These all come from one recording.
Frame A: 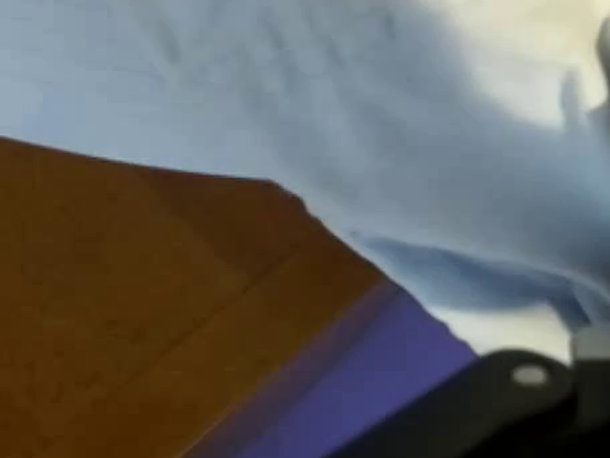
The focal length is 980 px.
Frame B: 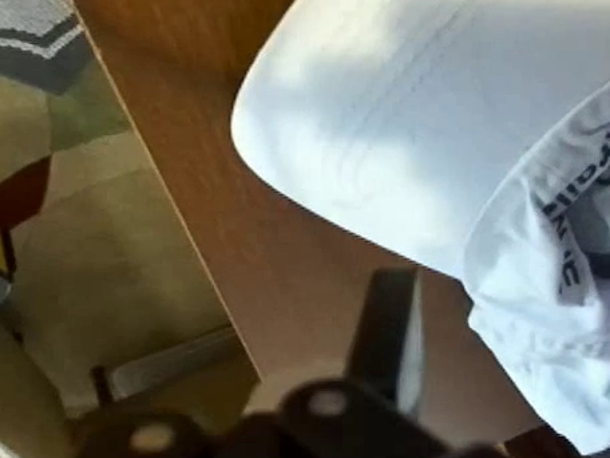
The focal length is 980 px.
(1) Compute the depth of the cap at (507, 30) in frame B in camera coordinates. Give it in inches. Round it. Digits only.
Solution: 9
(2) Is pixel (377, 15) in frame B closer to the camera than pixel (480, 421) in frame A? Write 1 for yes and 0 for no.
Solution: 0
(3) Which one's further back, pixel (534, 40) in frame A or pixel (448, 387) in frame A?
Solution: pixel (534, 40) in frame A
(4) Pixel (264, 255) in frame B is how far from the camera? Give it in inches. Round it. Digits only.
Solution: 13
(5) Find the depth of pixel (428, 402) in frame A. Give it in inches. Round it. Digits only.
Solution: 5
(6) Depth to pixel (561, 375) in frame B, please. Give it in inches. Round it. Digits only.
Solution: 13
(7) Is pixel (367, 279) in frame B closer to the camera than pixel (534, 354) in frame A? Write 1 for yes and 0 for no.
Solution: 0
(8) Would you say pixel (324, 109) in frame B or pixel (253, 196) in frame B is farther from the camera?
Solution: pixel (253, 196) in frame B
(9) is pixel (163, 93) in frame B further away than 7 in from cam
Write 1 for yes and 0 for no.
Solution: 1
